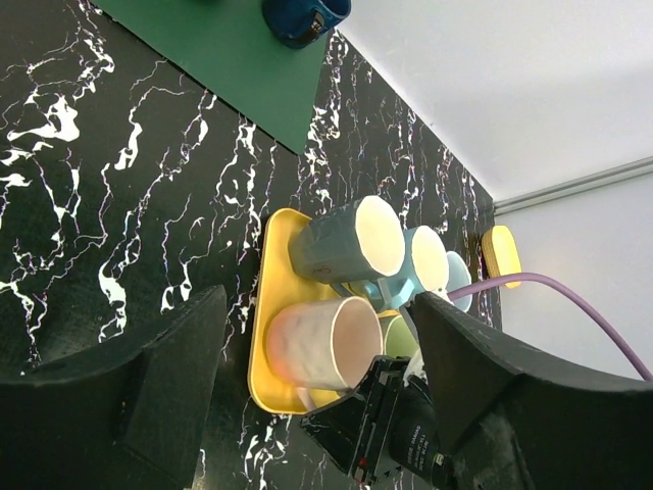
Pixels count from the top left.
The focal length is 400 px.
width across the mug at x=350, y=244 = 7.6 cm
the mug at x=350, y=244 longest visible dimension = 12.5 cm
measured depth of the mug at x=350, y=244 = 38.3 cm
